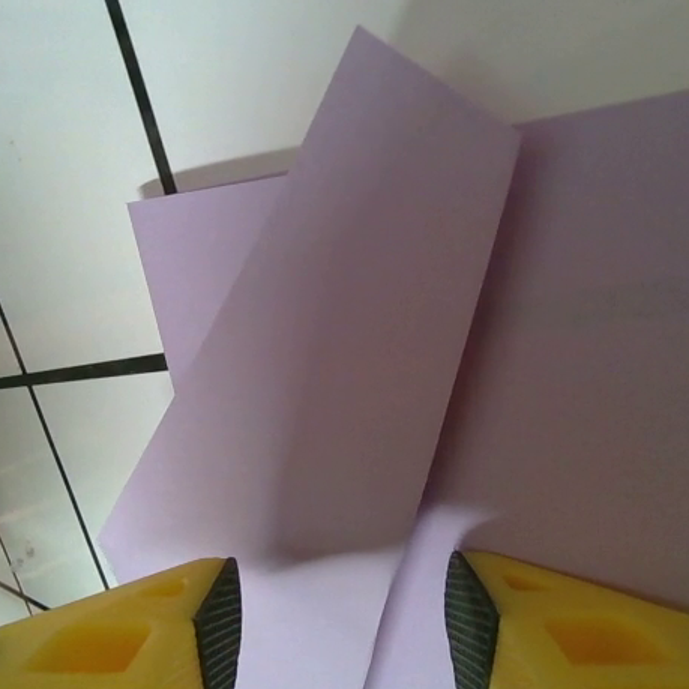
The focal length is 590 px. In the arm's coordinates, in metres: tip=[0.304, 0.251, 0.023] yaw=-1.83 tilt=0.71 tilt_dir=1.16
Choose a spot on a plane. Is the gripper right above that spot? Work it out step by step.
Plane: pixel (452, 346)
Going straight down, the gripper lands at: (375, 559)
Gap right in the image: about 0.011 m
Gap up in the image: about 0.039 m
Image right, in the arm's axes = (cos(yaw), sin(yaw)) = (cos(-1.83), sin(-1.83)) = (-0.256, -0.967)
Image up, in the arm's axes = (-sin(yaw), cos(yaw)) = (0.967, -0.256)
Move = gap right * image right + gap up * image up = 0.011 * (-0.256, -0.967) + 0.039 * (0.967, -0.256) = (0.035, -0.021) m
Target = tip + move = (0.304, 0.251) + (0.035, -0.021) = (0.339, 0.230) m
Distance to move = sqrt(0.035^2 + (-0.021)^2) = 0.041 m
Lined up (within 0.02 m)? 0.041 >= 0.02, so no
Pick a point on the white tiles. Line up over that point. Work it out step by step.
White tiles: pixel (3, 225)
Going straight down, the gripper lands at: (375, 559)
Gap right in the image: about -0.124 m
Gap up in the image: about 0.047 m
Image right, in the arm's axes = (cos(yaw), sin(yaw)) = (cos(-1.83), sin(-1.83)) = (-0.256, -0.967)
Image up, in the arm's axes = (-sin(yaw), cos(yaw)) = (0.967, -0.256)
Move = gap right * image right + gap up * image up = -0.124 * (-0.256, -0.967) + 0.047 * (0.967, -0.256) = (0.077, 0.108) m
Target = tip + move = (0.304, 0.251) + (0.077, 0.108) = (0.381, 0.359) m
Distance to move = sqrt(0.077^2 + 0.108^2) = 0.133 m
Lined up to begin with (within 0.02 m)? 0.133 >= 0.02, so no
